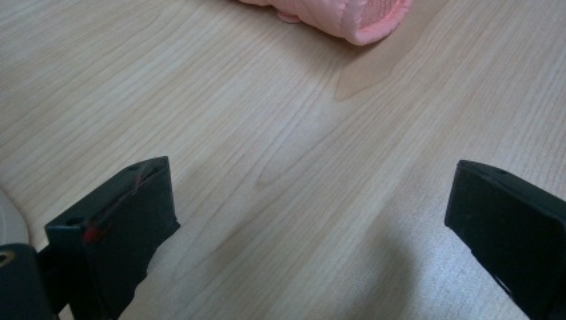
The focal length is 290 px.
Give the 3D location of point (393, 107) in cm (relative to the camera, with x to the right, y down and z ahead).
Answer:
(5.5, -2.6, 14.1)

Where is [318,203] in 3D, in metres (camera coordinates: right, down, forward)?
(0.015, 0.018, 0.120)

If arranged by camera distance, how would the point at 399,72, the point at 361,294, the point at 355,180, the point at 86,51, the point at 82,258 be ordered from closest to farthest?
the point at 82,258
the point at 361,294
the point at 355,180
the point at 399,72
the point at 86,51

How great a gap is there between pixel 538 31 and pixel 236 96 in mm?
172

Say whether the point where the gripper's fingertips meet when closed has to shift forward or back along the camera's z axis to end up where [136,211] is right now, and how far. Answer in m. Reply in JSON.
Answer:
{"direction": "back", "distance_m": 0.040}

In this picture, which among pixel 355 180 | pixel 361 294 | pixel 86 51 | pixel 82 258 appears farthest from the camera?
pixel 86 51

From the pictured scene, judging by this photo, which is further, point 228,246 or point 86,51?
point 86,51

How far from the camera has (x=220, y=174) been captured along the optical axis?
129 mm

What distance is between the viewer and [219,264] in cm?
11.1

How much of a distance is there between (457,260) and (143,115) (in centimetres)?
15.4

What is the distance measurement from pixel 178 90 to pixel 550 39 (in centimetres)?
20.4

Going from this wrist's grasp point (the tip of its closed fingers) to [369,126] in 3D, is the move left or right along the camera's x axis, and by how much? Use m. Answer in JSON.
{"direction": "right", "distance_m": 0.031}

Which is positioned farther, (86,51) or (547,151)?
(86,51)

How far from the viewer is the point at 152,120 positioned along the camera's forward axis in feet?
0.475

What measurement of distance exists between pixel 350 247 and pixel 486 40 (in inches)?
5.57

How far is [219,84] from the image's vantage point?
0.154 metres

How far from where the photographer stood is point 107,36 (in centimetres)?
17.7

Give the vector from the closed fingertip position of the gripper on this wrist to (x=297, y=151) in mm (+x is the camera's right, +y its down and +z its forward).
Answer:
(-4, -10, 20)

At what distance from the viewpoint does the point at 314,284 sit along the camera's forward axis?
0.346ft

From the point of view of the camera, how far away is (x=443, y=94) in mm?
144

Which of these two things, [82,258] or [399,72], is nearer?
[82,258]

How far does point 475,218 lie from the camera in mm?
78

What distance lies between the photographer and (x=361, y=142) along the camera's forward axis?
13.3 cm

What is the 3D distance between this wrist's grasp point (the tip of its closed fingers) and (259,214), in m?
0.026

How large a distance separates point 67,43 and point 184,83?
0.287 ft

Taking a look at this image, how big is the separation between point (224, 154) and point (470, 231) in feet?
0.322

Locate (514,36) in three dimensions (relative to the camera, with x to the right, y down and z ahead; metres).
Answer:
(0.130, -0.069, 0.160)
